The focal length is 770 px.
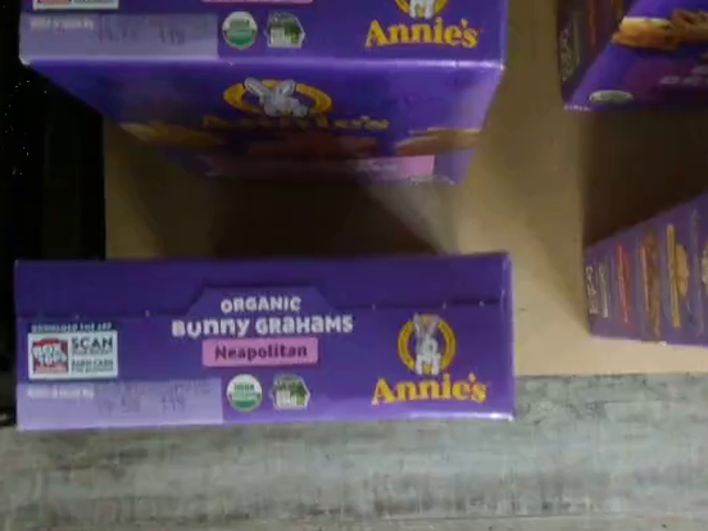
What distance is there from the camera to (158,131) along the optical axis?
0.298 metres

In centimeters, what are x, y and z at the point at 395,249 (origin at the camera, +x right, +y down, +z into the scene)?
(2.2, -0.9, 41.1)

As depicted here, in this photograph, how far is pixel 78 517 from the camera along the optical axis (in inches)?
19.27

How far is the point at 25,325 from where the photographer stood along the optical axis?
216 mm

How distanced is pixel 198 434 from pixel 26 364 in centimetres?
28.3

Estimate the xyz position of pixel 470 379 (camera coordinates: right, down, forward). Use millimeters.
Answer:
(31, 31, 206)

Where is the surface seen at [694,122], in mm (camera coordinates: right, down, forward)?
(179, -75, 402)

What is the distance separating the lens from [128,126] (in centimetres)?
29.4

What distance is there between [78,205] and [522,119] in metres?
0.230

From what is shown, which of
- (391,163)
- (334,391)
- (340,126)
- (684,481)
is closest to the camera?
(334,391)

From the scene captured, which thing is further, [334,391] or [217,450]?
[217,450]

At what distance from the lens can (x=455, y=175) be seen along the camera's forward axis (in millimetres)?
380

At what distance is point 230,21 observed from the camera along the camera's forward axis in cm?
21.7

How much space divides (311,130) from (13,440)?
0.333 meters

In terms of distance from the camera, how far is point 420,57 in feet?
0.702

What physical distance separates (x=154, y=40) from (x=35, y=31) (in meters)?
0.034

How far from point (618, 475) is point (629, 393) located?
49 millimetres

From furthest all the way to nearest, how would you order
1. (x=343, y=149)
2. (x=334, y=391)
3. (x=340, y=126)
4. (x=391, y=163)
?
(x=391, y=163) → (x=343, y=149) → (x=340, y=126) → (x=334, y=391)

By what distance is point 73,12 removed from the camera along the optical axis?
8.70 inches

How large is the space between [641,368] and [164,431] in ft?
0.944

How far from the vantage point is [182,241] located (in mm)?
420

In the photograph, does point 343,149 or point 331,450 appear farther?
point 331,450

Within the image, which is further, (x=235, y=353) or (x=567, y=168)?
(x=567, y=168)
